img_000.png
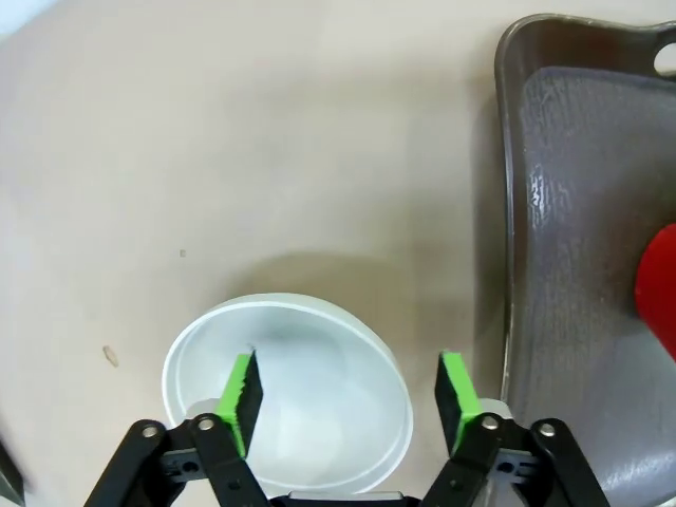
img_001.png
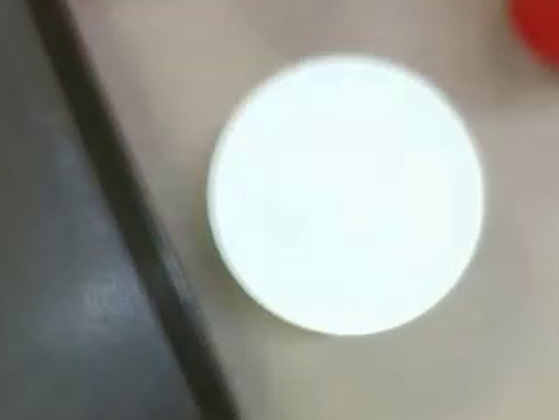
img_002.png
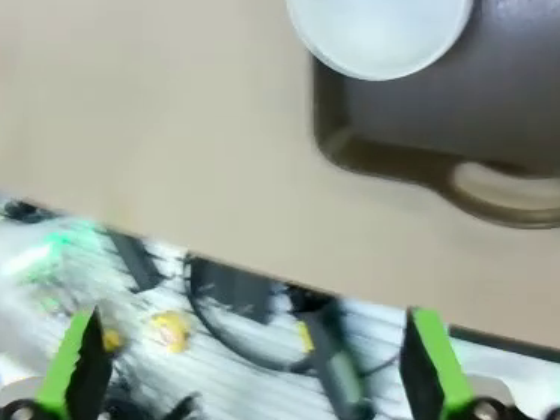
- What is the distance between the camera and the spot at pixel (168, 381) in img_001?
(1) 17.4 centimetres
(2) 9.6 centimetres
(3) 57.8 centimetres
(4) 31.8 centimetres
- 4
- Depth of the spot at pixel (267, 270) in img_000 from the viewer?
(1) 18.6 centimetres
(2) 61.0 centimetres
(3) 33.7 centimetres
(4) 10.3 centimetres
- 1
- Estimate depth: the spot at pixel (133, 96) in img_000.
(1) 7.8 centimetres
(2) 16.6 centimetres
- 2
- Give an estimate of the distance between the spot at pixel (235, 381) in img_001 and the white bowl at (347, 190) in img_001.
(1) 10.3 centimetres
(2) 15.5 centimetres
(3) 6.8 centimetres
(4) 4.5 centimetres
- 1
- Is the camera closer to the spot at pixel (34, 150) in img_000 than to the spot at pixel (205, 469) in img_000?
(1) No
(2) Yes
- 1
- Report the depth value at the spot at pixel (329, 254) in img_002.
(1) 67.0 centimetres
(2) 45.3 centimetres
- 2
